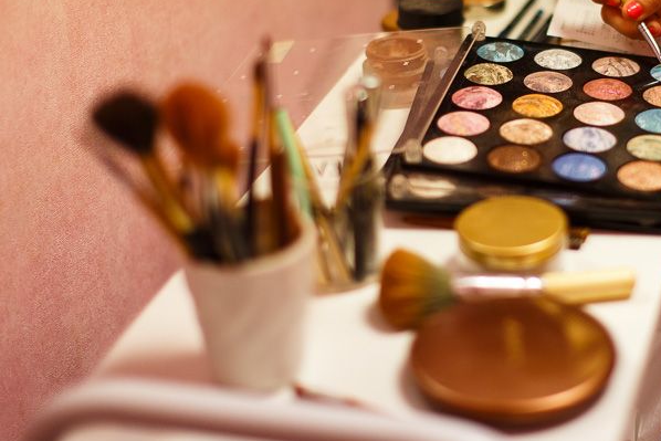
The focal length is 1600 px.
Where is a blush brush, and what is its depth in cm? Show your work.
Position in the image: (446, 287)
Opposite edges: (379, 290), (633, 283)
Apparent size = sqrt((633 - 379)^2 + (290 - 283)^2) = 254 px
Physical size ≈ 14.8 cm
Distance = focal length * physical size / apparent size = 1600 * 14.8 / 254 = 93.2 cm
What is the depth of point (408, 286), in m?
0.928
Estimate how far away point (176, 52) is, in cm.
127.0
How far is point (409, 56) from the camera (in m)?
1.158
